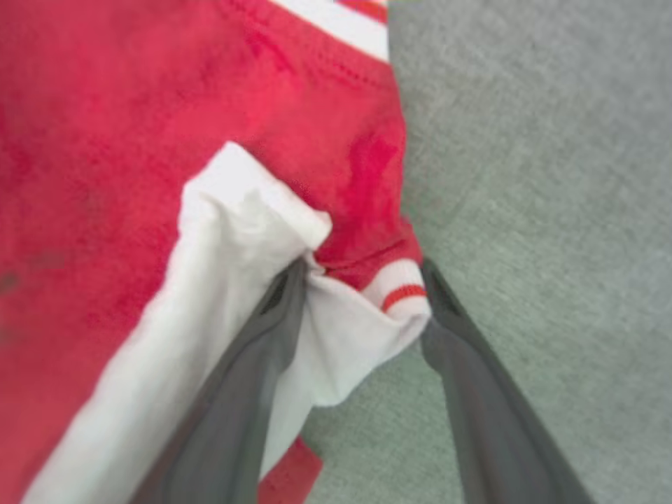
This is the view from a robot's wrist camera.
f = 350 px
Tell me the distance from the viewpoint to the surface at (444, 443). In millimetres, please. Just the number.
111
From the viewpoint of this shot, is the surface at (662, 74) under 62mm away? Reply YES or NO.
NO.
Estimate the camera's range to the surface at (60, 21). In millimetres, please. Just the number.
84
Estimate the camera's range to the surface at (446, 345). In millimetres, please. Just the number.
77
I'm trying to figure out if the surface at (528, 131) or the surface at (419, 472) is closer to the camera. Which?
surface at (528, 131)
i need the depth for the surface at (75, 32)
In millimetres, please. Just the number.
84
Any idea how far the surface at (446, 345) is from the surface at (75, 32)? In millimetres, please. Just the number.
118
